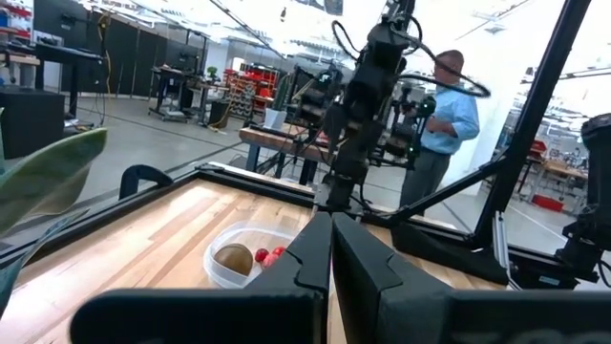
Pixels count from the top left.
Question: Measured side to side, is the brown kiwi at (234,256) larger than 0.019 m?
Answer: yes

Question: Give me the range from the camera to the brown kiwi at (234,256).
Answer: 397 mm, roughly.

